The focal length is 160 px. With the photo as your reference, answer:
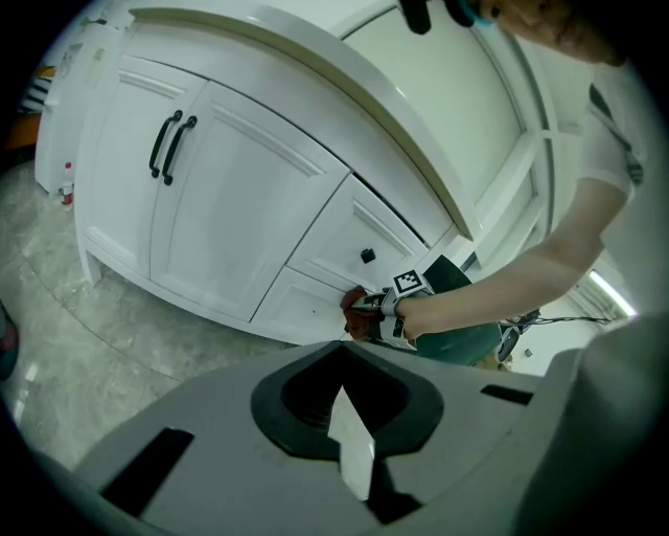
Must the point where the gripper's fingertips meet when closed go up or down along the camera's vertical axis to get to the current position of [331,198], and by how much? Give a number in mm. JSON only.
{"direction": "up", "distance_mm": 173}

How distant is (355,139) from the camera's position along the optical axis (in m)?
0.216

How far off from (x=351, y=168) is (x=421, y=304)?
0.278m

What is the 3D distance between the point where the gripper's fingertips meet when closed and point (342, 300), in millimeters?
301

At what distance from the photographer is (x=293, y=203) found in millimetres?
258

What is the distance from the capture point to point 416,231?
1.115 ft

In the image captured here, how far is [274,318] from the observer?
40.1cm

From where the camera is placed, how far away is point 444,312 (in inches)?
9.63

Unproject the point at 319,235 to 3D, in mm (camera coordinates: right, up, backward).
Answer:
(-34, 61, -299)

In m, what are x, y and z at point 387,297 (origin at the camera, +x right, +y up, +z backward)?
(0.107, -0.066, -0.324)

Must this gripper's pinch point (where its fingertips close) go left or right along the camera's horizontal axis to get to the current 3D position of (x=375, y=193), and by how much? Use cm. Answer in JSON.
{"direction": "right", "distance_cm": 6.4}

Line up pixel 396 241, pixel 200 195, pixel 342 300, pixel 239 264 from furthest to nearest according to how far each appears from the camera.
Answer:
pixel 342 300, pixel 396 241, pixel 239 264, pixel 200 195

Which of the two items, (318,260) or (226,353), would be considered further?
(226,353)

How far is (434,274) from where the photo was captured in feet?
1.757

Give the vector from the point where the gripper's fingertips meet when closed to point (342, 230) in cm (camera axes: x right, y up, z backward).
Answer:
(0.2, 12.4, -19.4)

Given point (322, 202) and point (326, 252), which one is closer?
point (322, 202)

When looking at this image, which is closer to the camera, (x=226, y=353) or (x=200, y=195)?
(x=200, y=195)

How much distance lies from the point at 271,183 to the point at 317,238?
0.128 metres

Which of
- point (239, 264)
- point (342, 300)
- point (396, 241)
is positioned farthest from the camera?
point (342, 300)

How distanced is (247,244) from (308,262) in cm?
12.8

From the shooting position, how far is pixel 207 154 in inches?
6.99

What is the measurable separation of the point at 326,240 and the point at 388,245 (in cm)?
14.2

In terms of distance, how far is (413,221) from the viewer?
0.320 m

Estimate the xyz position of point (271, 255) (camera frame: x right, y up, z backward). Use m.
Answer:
(-0.132, 0.022, -0.303)

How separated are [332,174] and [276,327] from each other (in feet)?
1.346

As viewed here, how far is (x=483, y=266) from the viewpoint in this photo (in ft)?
5.170

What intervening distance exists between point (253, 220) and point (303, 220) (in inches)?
3.58
